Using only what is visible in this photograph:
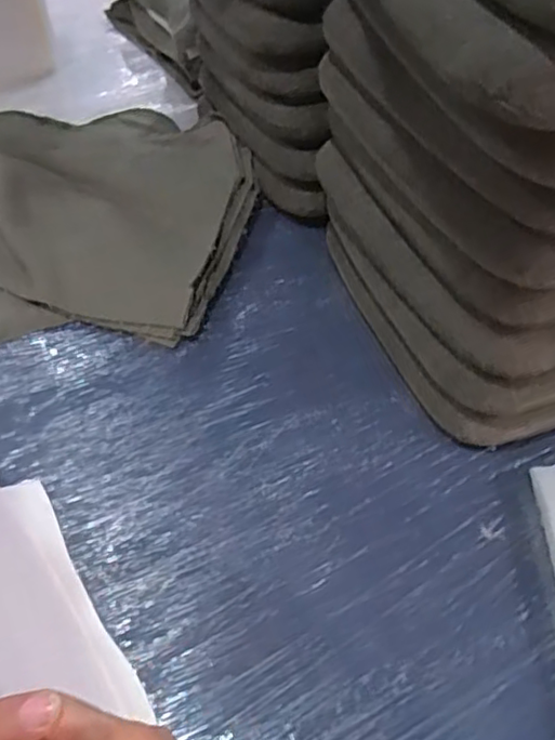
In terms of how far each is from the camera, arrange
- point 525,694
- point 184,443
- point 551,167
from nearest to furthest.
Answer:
point 551,167, point 525,694, point 184,443

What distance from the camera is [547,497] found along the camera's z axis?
75.4 cm

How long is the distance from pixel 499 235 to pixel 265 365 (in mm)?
376

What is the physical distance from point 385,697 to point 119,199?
2.556 ft

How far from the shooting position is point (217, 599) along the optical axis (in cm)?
71.3

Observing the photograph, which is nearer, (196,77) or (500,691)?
(500,691)

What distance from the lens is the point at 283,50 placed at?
874 millimetres

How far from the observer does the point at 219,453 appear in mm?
819

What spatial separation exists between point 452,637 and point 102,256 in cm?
67.9

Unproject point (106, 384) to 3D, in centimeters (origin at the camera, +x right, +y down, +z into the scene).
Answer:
(-22.7, 1.9, 88.0)

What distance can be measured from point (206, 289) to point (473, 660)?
568 mm

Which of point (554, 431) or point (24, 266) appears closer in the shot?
point (554, 431)

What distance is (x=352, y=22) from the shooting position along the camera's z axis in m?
0.72

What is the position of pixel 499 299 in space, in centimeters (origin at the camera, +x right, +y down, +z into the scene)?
(21.9, -7.1, 66.5)

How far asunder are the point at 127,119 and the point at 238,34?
0.40 metres

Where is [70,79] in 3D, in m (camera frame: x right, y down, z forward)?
(-0.439, -0.618, 1.390)

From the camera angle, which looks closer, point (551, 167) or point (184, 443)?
point (551, 167)

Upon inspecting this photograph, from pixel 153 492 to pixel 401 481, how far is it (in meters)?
0.29

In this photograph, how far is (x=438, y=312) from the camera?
747mm

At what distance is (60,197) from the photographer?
3.360ft

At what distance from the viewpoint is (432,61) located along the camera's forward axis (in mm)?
494

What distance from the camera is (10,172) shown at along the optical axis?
101.5 centimetres

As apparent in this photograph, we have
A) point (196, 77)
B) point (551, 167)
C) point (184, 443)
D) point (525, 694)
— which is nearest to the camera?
point (551, 167)
